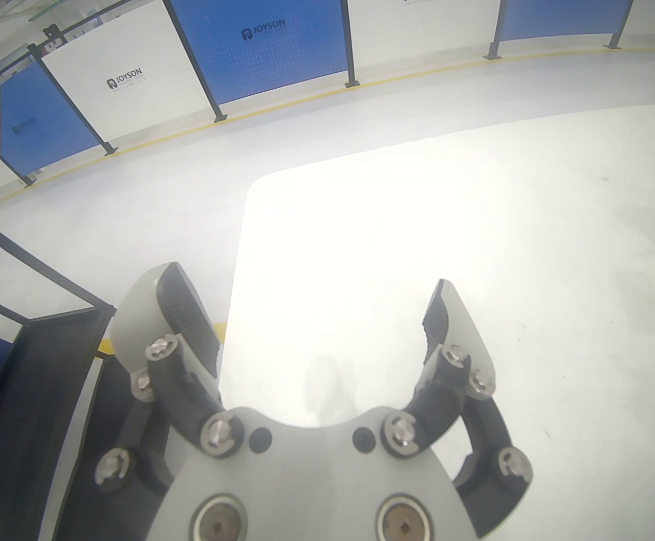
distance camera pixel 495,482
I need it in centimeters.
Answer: 5.9cm
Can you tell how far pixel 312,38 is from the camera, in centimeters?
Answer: 216.4cm
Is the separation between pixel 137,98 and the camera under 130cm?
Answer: nope
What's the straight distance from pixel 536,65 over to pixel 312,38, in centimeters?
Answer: 213.0cm
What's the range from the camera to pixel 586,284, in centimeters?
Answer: 23.0cm
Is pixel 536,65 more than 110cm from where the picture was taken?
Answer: yep
